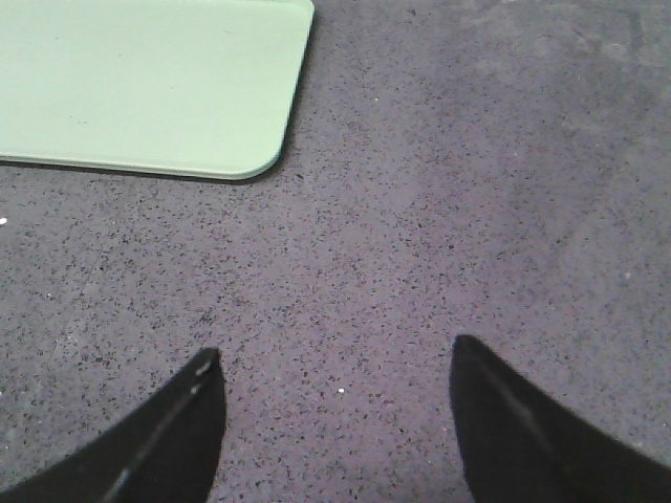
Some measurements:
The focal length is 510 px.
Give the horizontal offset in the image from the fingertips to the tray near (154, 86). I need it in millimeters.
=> 161 to the left
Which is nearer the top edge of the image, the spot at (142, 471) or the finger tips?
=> the finger tips
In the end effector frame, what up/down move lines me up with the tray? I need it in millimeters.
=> 37 up
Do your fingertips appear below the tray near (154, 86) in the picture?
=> yes
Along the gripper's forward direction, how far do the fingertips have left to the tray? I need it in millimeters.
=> 374
